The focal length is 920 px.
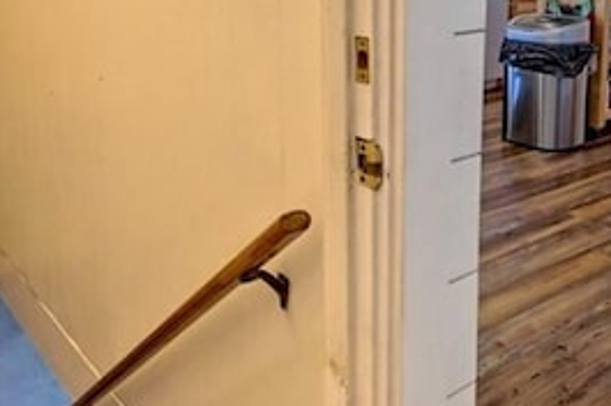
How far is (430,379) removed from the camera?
4.18 feet

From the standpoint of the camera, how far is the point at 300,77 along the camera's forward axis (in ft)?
4.48

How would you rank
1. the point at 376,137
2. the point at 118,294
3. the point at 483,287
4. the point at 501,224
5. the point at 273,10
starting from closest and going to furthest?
the point at 376,137
the point at 273,10
the point at 118,294
the point at 483,287
the point at 501,224

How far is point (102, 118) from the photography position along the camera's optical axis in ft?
7.56

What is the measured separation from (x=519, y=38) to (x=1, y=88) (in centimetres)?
295

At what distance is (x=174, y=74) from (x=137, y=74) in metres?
0.23

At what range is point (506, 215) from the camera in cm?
391

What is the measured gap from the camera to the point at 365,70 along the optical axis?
3.83ft

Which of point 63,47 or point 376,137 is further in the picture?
point 63,47

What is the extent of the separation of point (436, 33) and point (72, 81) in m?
1.54

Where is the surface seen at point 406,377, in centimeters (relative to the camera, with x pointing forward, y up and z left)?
(124, -24, -14)

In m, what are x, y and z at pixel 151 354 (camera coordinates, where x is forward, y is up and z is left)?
(1.97, -0.32, 0.33)

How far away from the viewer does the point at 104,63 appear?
7.37ft

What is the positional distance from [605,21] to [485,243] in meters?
2.21

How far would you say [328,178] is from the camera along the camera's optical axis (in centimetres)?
126

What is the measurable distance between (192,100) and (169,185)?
240mm

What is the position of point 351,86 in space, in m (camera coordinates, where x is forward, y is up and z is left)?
(1.19, 0.15, -0.06)

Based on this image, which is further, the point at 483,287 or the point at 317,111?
the point at 483,287

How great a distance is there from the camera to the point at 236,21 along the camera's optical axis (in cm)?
157

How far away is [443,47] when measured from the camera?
3.88 ft

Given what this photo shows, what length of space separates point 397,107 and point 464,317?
34cm

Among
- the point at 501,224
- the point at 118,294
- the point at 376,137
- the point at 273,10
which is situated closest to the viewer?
the point at 376,137

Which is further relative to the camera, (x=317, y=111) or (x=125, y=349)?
(x=125, y=349)
